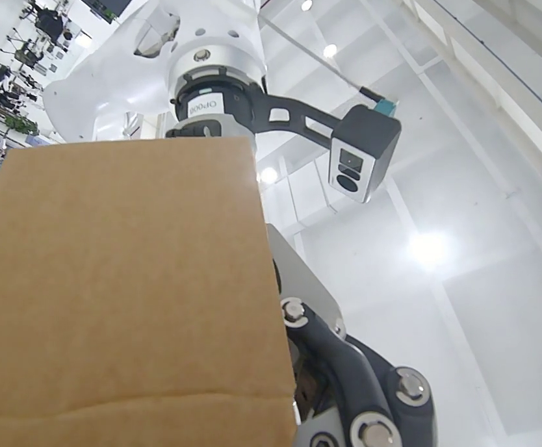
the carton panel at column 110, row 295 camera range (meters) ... 0.06
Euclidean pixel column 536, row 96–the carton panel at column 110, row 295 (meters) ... 6.10
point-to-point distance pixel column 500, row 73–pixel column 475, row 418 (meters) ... 5.16
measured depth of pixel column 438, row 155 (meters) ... 5.56
